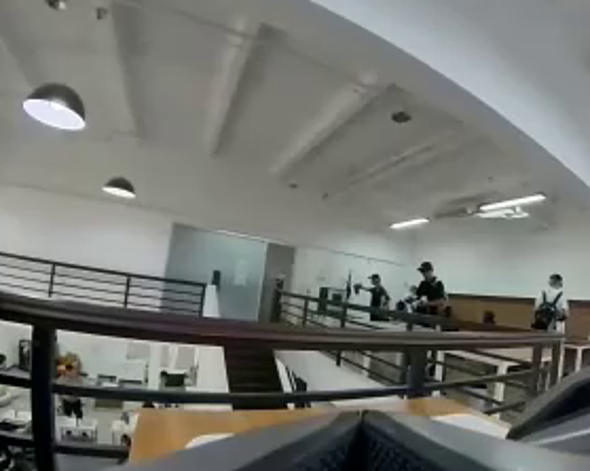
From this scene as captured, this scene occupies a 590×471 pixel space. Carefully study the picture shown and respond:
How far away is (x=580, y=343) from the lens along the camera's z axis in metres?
3.262

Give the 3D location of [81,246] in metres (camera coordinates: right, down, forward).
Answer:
(-4.151, 0.159, 5.828)

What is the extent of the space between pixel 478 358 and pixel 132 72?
18.477 feet

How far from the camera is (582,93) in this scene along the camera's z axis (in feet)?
6.728

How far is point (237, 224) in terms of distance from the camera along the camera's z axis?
6.533m

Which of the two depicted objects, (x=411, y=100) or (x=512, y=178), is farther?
(x=512, y=178)

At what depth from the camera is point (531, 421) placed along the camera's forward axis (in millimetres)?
158

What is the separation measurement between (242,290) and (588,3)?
6.774m

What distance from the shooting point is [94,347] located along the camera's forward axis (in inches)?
225.63

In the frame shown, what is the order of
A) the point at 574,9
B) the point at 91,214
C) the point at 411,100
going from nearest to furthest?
the point at 574,9
the point at 411,100
the point at 91,214

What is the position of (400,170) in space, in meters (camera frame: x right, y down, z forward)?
(1.796, -1.160, 5.244)

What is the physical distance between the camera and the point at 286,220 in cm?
676.6

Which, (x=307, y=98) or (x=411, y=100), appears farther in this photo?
(x=307, y=98)

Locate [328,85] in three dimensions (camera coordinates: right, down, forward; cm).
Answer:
(40.1, -200.9, 405.3)

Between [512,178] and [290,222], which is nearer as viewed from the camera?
[512,178]

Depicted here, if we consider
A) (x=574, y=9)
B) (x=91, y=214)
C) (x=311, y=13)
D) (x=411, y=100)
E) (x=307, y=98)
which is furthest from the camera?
(x=91, y=214)

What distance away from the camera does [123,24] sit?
321.5 centimetres

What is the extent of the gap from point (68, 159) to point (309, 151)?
4.638 metres

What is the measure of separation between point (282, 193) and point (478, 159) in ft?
12.989

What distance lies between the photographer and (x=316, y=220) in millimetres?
6841

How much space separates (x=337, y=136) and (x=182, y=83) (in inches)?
96.84

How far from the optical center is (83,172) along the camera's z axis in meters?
5.791

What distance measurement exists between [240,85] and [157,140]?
2.705 metres
